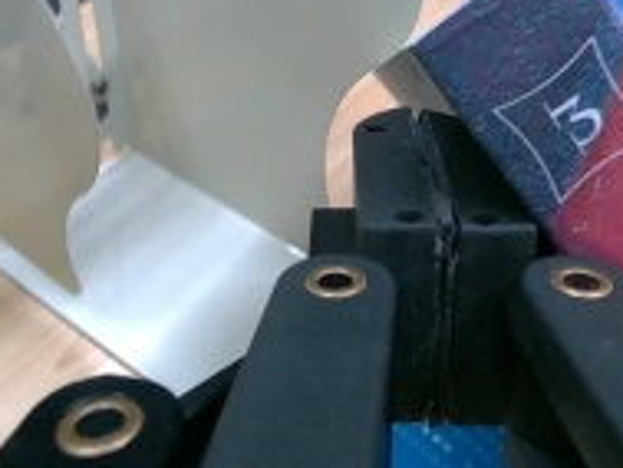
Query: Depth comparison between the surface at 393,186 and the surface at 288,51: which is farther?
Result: surface at 288,51
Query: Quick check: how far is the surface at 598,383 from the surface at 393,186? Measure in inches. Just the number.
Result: 1.7
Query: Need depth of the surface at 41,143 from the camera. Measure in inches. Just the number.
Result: 8.4
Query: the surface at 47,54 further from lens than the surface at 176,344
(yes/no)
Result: no
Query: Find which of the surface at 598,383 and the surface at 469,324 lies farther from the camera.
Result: surface at 469,324
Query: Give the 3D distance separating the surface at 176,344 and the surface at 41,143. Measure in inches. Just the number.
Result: 3.6
